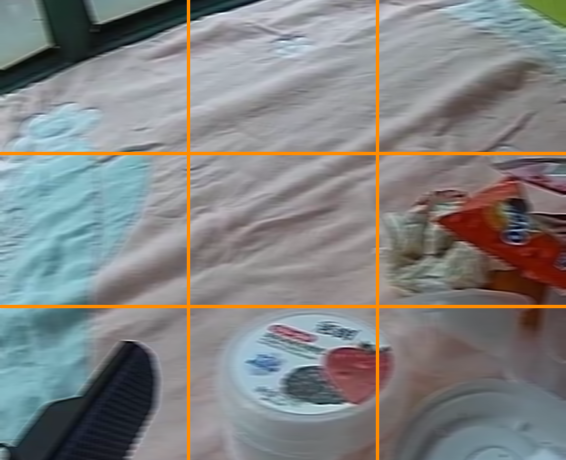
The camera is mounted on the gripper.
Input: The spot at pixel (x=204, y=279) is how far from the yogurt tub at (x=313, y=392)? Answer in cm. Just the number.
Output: 12.8
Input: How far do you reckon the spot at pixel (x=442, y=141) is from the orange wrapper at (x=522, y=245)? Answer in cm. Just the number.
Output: 19.0
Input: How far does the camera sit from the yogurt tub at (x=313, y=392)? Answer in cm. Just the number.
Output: 22.7
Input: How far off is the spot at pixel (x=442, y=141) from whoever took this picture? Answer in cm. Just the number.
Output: 39.0
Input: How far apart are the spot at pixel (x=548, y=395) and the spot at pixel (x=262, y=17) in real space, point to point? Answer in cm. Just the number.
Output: 51.6
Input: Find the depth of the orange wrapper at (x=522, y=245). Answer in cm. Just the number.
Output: 21.7
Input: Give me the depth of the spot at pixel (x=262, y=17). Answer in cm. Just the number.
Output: 59.1
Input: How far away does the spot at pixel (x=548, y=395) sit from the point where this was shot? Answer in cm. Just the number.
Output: 22.1
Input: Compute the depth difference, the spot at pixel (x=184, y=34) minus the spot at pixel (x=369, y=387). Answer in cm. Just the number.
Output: 35.3
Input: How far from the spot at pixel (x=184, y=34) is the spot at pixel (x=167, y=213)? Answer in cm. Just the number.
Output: 29.2
